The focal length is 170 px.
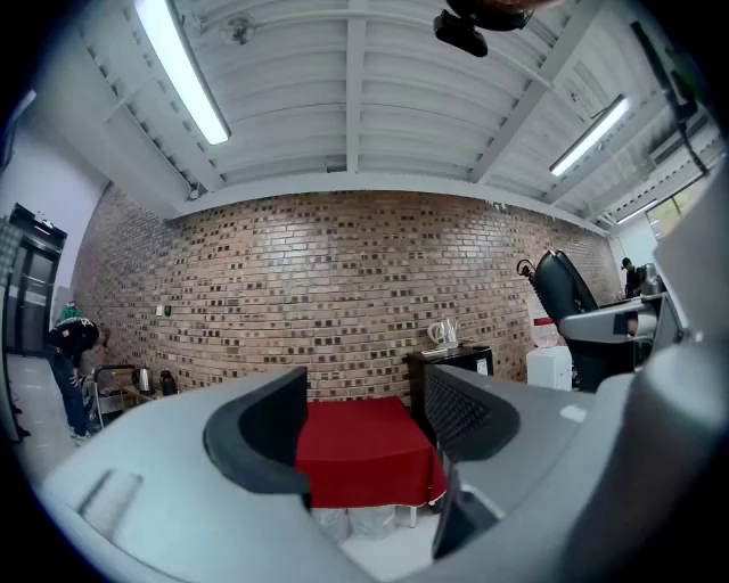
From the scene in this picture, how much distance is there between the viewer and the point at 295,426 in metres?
0.066

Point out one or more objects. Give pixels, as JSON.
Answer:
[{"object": "red cloth", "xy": [365, 450]}]

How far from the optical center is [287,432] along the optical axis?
0.195 feet

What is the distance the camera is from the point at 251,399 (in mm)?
45

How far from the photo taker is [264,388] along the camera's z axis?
0.053 m
